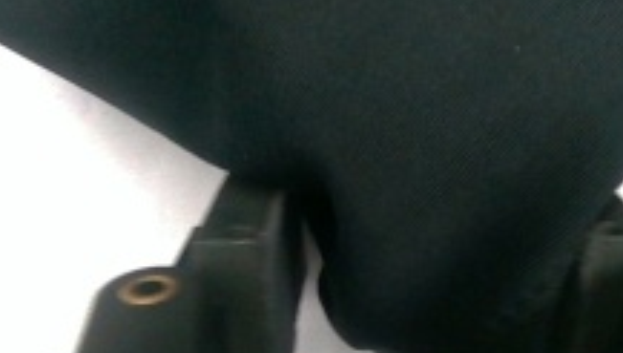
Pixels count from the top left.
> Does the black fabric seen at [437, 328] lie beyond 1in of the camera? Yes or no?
yes
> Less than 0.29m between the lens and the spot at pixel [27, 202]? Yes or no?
yes
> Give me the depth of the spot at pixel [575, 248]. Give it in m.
approximately 0.081m
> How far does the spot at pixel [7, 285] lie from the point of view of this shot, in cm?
approximately 11.8cm
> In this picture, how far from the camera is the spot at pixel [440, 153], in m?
approximately 0.084m
